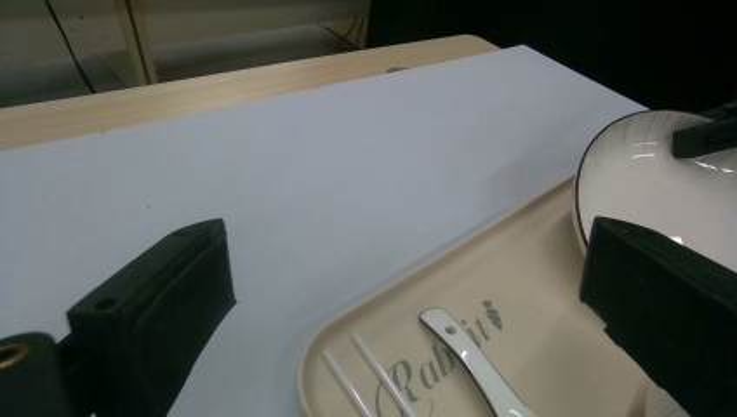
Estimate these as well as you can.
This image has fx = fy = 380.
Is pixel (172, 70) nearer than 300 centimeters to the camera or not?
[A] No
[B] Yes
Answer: B
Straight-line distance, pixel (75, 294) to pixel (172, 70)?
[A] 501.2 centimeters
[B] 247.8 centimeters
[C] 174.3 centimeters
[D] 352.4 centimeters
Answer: C
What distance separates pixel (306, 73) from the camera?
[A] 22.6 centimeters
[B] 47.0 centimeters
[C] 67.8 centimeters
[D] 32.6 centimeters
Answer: B
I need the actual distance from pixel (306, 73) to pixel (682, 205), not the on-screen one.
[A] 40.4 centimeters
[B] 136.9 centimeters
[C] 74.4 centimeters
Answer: A
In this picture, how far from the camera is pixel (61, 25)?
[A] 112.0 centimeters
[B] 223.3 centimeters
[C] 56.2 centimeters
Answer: A
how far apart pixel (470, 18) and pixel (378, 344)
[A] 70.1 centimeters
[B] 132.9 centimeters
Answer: B
